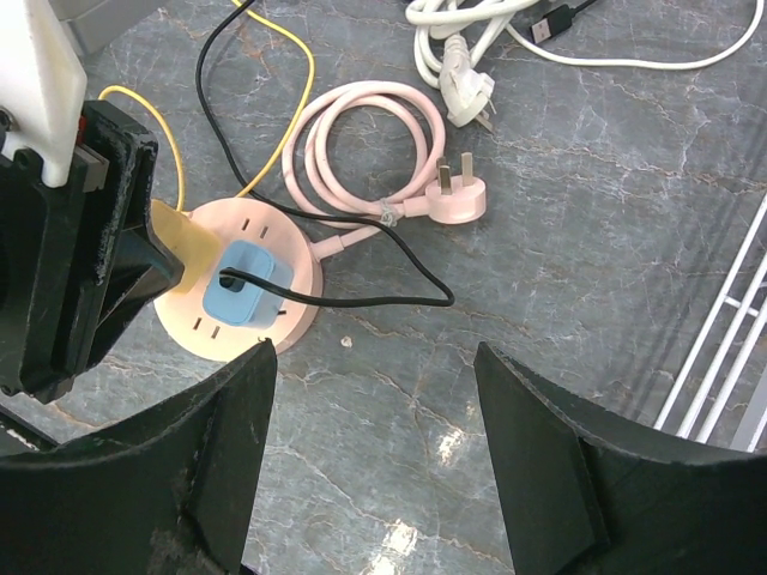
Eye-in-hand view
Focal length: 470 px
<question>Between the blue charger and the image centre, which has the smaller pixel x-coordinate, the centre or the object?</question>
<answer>the object</answer>
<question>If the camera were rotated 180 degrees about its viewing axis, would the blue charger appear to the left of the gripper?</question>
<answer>no</answer>
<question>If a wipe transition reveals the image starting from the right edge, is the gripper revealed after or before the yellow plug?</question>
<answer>before</answer>
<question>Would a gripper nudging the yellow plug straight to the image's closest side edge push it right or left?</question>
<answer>left</answer>
